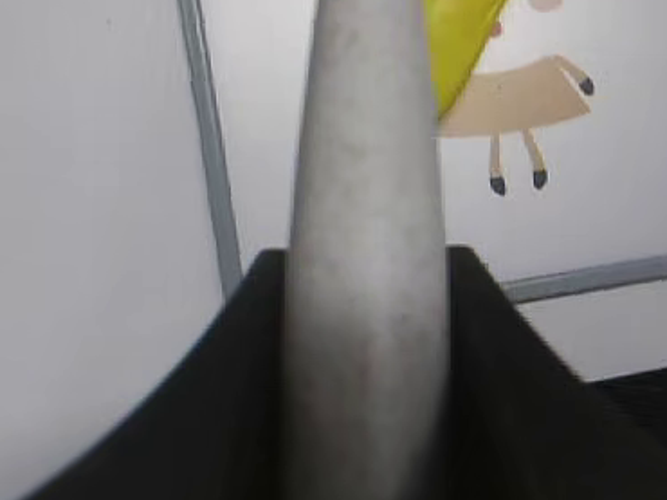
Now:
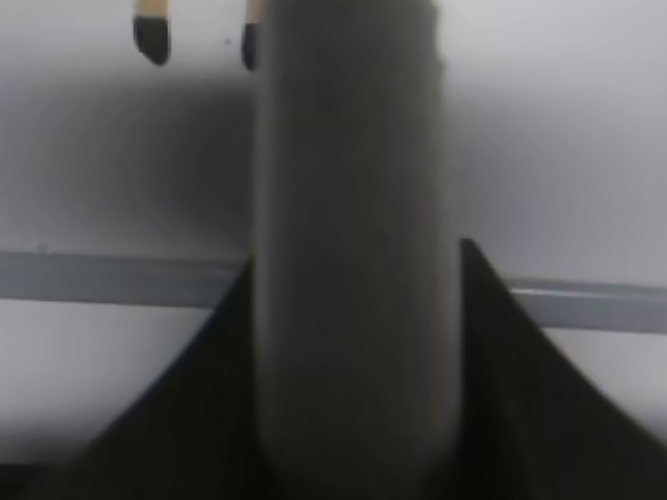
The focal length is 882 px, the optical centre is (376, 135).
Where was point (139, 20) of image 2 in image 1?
[492, 179]
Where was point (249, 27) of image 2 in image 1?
[535, 173]
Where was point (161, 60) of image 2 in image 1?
[503, 193]
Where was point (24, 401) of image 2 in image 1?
hidden
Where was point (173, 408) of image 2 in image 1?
on the gripper
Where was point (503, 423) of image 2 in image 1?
on the gripper
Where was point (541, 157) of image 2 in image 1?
[662, 199]
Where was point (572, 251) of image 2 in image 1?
out of view
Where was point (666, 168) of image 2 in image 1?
out of view
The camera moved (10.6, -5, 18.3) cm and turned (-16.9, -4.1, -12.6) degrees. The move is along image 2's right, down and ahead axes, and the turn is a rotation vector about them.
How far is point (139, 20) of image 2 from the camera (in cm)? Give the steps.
Same point in image 1: (492, 179)
Lens distortion: small
With the camera's turn undone = (492, 179) rotated by (16.9, 4.1, 12.6) degrees = (577, -52)
Disparity in x = 577 - 139 = 438 px
Pixels from centre = 577 - 376 = 201 px
Depth = (focal length × move right - pixels from centre × move ahead) / disparity = (882 × 10.6 - 201 × 18.3) / 438 = (9349.2 - 3678.3) / 438 = 5670.9 / 438 = 12.9 cm
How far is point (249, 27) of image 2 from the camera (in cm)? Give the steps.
Same point in image 1: (535, 173)
Lens distortion: small
With the camera's turn undone = (535, 173) rotated by (16.9, 4.1, 12.6) degrees = (623, -48)
Disparity in x = 623 - 249 = 374 px
Pixels from centre = 623 - 376 = 247 px
Depth = (focal length × move right - pixels from centre × move ahead) / disparity = (882 × 10.6 - 247 × 18.3) / 374 = (9349.2 - 4520.1) / 374 = 4829.1 / 374 = 12.9 cm
